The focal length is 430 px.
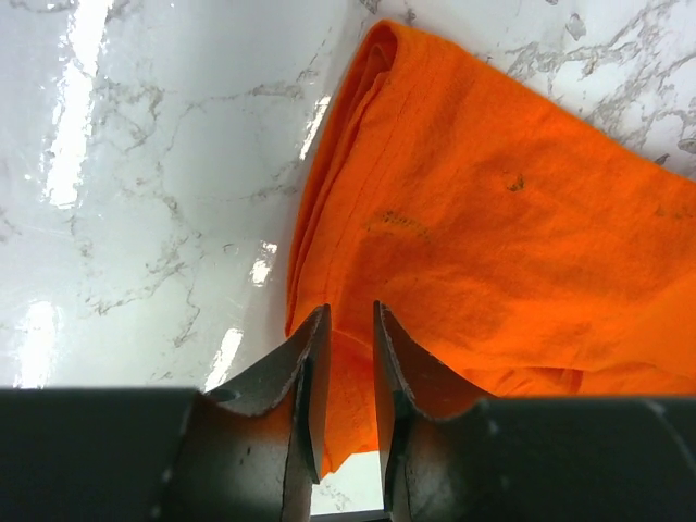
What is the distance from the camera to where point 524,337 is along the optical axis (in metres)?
0.187

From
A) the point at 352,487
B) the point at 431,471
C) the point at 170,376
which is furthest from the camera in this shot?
the point at 352,487

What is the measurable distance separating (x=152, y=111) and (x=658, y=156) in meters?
0.217

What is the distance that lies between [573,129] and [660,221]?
6.4 cm

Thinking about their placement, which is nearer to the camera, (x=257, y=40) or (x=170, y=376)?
(x=257, y=40)

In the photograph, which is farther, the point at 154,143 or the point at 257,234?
the point at 257,234

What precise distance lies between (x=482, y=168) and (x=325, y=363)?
0.312ft

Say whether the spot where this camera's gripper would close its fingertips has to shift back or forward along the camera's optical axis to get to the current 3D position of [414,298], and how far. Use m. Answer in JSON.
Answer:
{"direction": "forward", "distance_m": 0.021}

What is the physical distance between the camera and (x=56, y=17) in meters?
0.106

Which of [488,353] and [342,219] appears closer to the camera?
[342,219]

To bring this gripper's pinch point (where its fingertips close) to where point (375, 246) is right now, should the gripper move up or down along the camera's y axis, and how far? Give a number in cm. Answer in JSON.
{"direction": "up", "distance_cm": 2.5}

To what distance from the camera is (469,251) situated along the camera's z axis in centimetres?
17.0

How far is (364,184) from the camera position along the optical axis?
0.492ft

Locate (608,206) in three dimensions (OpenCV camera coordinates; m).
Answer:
(0.107, -0.024, 0.178)

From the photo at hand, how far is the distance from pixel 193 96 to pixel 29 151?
4.8 cm

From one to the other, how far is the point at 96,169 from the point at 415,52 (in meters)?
0.101

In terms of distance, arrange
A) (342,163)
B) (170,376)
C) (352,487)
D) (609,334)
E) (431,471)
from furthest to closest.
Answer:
(352,487), (609,334), (170,376), (342,163), (431,471)

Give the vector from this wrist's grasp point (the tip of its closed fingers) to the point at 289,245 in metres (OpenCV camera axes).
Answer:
(-0.023, -0.025, 0.014)

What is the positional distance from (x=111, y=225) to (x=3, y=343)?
0.199ft

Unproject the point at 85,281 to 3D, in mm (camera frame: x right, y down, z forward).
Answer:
(-92, 6, 145)

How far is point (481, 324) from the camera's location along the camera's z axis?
175 mm

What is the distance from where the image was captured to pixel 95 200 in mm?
132

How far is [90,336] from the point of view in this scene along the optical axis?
15.7 cm

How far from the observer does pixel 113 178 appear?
130 millimetres

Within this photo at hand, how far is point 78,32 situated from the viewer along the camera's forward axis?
109 millimetres

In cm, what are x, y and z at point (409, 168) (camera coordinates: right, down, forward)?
(2.0, -3.4, 15.3)

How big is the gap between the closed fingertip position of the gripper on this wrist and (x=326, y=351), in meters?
0.023
